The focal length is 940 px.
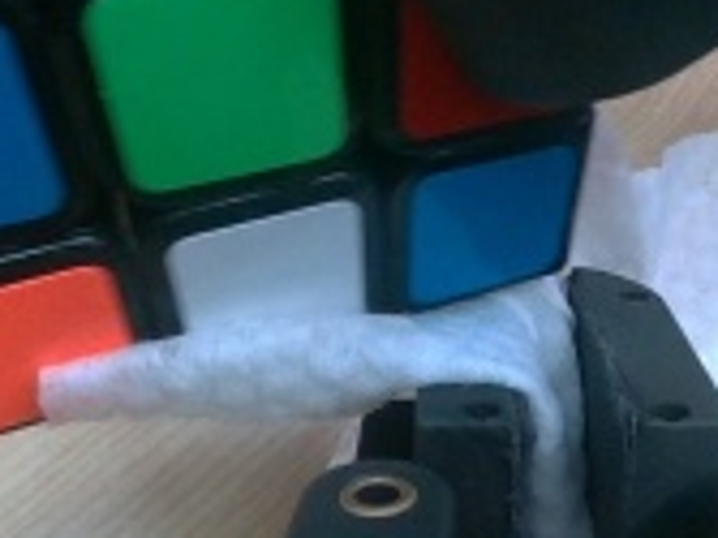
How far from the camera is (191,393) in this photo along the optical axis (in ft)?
0.228

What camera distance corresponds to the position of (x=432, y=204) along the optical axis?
0.064 meters

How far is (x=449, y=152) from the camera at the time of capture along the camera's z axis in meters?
0.062

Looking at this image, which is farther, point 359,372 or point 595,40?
point 359,372

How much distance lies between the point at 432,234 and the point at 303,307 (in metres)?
0.011

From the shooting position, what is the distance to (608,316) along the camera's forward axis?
0.315 feet

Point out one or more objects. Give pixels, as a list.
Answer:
- crumpled white wipe (393,376)

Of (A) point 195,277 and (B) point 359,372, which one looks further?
(B) point 359,372

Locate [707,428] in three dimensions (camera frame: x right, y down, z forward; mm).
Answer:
(31, 14, 80)

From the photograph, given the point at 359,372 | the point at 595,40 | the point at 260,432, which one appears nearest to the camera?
the point at 595,40

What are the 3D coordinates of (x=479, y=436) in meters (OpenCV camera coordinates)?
(0.011, 0.015, 0.085)

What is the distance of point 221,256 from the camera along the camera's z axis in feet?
0.202

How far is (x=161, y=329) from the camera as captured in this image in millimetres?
65

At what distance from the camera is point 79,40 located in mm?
49

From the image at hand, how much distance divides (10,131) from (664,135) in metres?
0.157

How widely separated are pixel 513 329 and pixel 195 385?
38mm

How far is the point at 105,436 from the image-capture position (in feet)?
0.467

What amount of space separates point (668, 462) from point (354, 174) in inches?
1.61
